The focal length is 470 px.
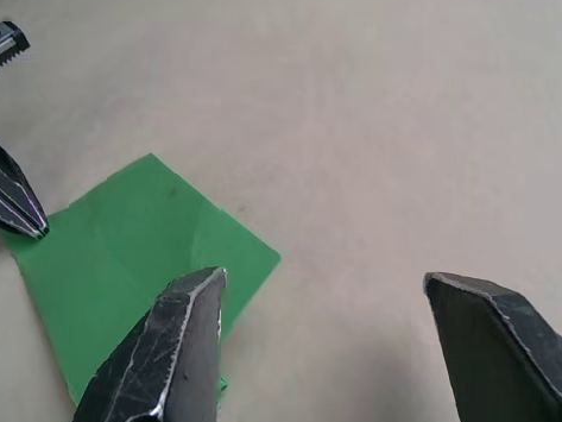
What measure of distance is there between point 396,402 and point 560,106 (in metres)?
0.095

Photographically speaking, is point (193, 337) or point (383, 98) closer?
point (193, 337)

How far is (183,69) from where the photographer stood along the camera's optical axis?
22.2 cm

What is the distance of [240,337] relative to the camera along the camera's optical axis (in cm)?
13.4

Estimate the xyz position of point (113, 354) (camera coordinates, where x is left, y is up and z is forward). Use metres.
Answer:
(0.024, -0.021, 0.068)

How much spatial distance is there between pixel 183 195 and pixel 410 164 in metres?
0.084

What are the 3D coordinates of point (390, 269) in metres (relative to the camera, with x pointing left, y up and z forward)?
(-0.030, -0.016, 0.125)

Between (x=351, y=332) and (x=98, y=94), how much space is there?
7.49 inches

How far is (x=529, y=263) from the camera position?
0.363ft

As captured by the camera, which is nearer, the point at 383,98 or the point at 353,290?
the point at 353,290

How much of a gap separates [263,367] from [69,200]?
127 mm

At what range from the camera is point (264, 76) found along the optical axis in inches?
7.63

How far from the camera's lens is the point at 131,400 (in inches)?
2.35

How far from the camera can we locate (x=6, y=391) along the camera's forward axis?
159 mm

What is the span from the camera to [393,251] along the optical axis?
0.418ft

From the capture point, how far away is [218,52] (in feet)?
0.713

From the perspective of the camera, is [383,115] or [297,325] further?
[383,115]

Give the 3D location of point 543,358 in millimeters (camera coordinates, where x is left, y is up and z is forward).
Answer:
(-36, -20, 62)

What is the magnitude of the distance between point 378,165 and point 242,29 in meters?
0.113

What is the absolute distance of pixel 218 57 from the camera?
0.215 meters

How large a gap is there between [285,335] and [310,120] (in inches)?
3.11

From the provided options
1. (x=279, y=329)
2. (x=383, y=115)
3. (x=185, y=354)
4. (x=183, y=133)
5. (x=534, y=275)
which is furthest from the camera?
(x=183, y=133)

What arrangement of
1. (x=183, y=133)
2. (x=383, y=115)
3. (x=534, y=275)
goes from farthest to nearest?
(x=183, y=133) > (x=383, y=115) > (x=534, y=275)
